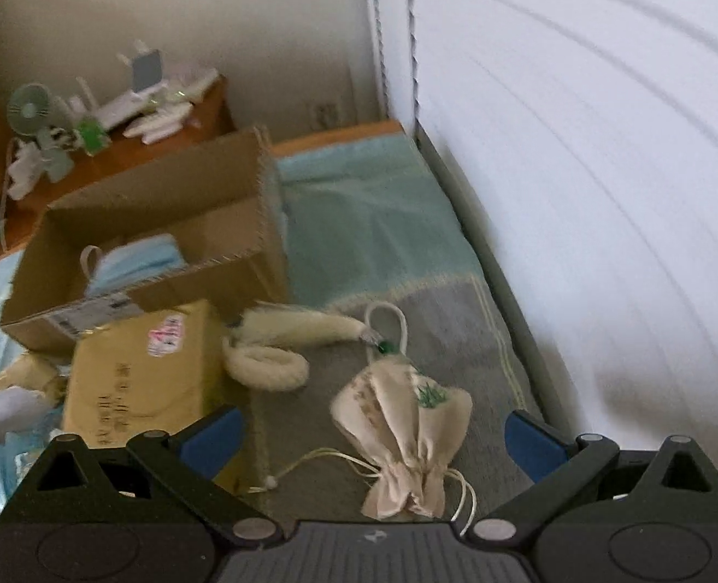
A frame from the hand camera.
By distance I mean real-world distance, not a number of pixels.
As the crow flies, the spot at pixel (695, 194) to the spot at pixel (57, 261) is 43.8 cm.
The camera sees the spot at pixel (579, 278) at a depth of 17.6 cm.
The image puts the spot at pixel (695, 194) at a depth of 8.9 cm.
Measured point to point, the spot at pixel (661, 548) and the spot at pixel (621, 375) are 12.9 cm apart.
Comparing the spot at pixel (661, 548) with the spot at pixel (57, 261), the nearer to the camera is the spot at pixel (661, 548).
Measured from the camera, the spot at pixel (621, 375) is 14.9 cm away.
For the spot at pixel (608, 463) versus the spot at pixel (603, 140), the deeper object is the spot at pixel (603, 140).
